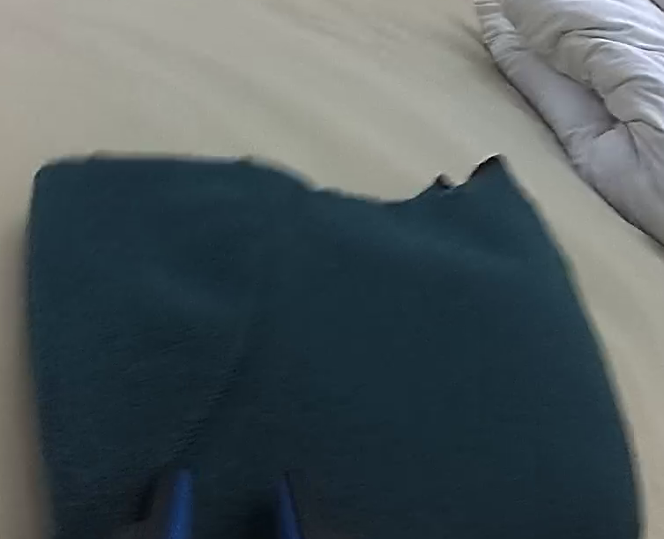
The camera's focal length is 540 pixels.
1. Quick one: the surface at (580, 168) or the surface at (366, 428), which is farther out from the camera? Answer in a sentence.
My answer is the surface at (580, 168).
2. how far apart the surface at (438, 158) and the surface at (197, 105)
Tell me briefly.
Estimated: 7.8 in.
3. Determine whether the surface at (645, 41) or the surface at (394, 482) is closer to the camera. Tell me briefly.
The surface at (394, 482), I think.
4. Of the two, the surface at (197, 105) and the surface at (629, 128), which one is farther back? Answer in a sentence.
The surface at (629, 128) is further away.
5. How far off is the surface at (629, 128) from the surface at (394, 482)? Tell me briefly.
Close to 25.0 in.
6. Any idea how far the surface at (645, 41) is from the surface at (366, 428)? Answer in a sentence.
The distance is about 27.4 in.
